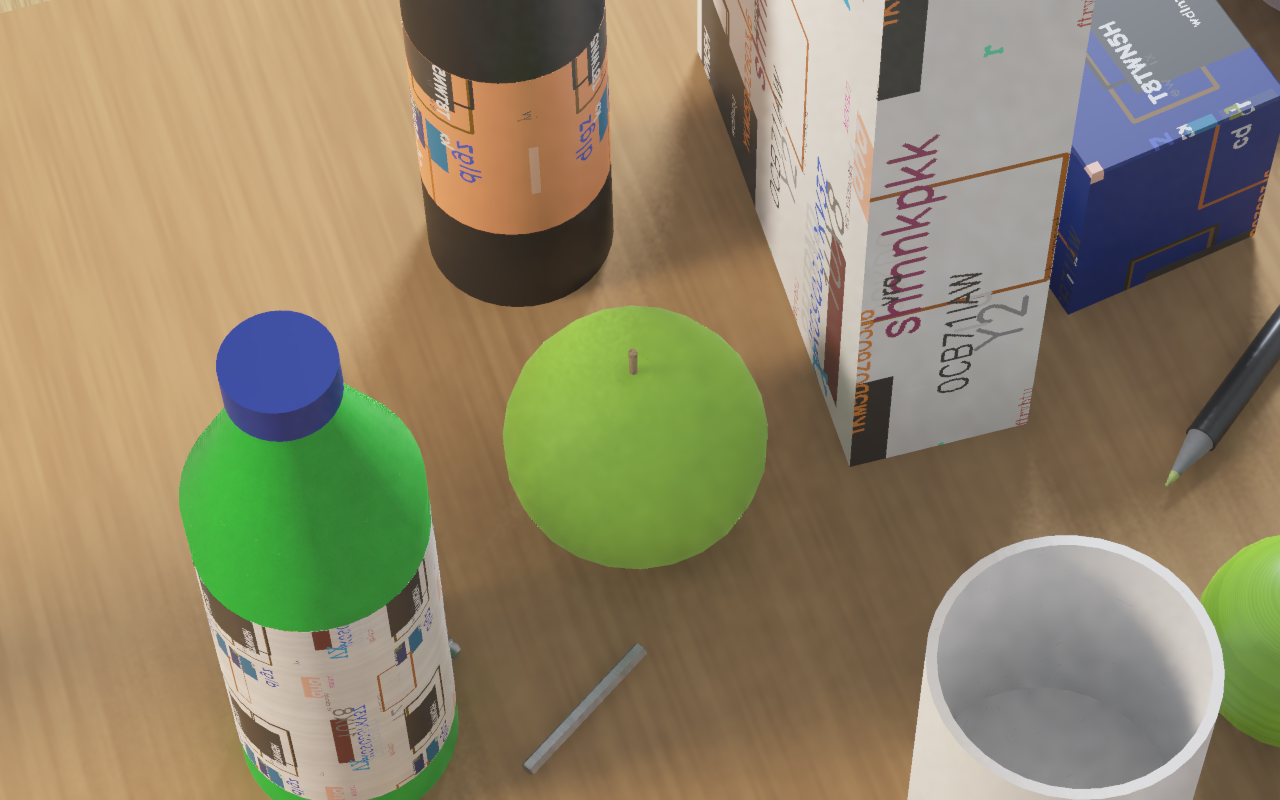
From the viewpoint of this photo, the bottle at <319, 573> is 0.83 meters away.
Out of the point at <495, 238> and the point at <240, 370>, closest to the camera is the point at <240, 370>.
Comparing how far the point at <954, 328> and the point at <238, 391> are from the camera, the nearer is the point at <238, 391>.
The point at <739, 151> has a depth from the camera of 1.06 meters.
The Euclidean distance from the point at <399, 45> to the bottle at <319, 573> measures 0.32 meters.
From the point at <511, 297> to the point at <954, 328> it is 0.16 meters.
